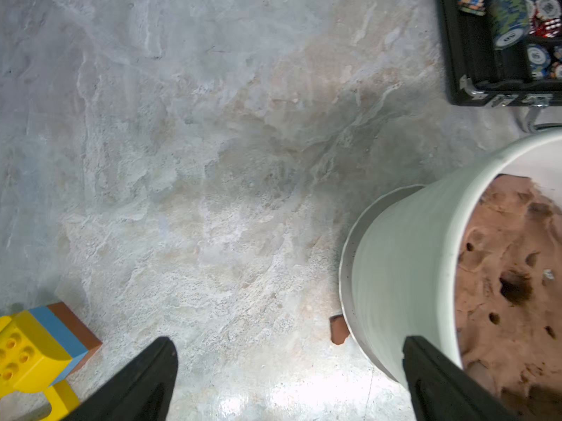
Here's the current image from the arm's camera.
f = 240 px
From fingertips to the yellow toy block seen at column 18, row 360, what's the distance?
255 mm.
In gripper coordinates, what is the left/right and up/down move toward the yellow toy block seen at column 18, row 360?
226 mm left and 102 mm down.
